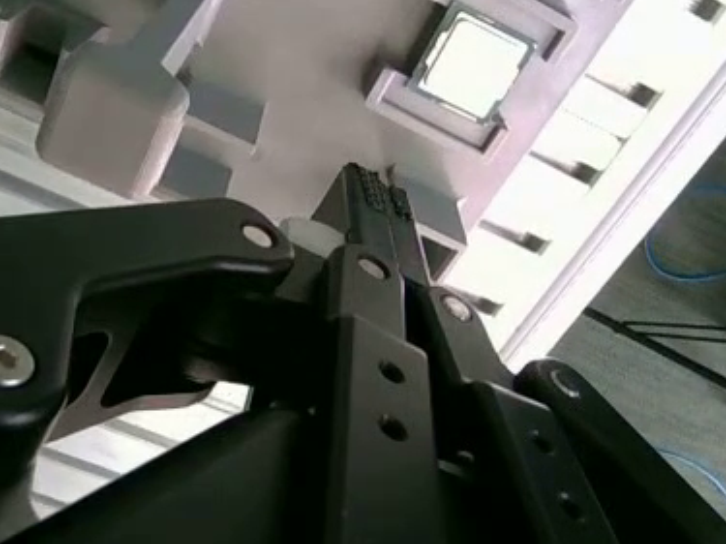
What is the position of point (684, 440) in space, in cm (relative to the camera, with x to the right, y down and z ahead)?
(65.7, 34.6, 162.1)

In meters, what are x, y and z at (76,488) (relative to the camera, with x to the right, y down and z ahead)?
(-0.170, 0.129, 0.444)

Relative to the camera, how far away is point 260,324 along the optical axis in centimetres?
11.2

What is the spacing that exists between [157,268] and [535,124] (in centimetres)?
25.8

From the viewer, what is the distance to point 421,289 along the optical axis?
131mm

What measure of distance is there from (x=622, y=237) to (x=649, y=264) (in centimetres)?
110.8

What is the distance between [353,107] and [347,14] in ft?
0.125

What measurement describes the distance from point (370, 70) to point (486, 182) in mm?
73

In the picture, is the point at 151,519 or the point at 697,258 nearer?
the point at 151,519

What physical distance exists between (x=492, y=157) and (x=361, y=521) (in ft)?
0.875

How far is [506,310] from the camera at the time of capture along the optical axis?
1.261 ft

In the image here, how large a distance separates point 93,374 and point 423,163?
252 millimetres

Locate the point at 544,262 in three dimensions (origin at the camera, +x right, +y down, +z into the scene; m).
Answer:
(0.086, -0.005, 0.371)

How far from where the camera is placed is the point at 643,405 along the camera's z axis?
5.143 feet

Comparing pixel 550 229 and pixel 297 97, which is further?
pixel 550 229

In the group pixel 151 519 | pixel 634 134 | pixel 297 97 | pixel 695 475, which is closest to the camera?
pixel 151 519

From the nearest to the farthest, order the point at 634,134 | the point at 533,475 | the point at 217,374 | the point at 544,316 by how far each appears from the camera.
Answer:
the point at 533,475 < the point at 217,374 < the point at 634,134 < the point at 544,316

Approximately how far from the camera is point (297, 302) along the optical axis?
0.113 m

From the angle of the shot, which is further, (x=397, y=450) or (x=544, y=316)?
(x=544, y=316)

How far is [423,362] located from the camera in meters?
0.101

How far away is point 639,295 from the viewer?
1.439 m

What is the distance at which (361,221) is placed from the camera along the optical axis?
0.485ft

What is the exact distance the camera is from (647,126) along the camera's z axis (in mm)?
335
